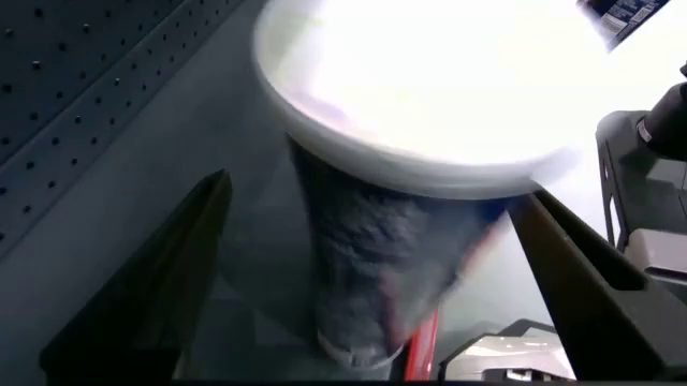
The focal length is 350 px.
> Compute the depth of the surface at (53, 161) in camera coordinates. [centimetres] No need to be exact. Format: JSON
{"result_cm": 27}
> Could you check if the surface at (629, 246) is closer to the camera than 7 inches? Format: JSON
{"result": false}
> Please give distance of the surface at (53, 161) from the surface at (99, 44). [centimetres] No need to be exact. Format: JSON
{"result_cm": 10}
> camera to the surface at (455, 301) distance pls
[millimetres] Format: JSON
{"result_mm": 1172}
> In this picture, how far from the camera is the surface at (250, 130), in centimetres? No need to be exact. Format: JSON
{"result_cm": 33}
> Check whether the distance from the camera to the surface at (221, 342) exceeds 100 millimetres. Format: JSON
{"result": true}
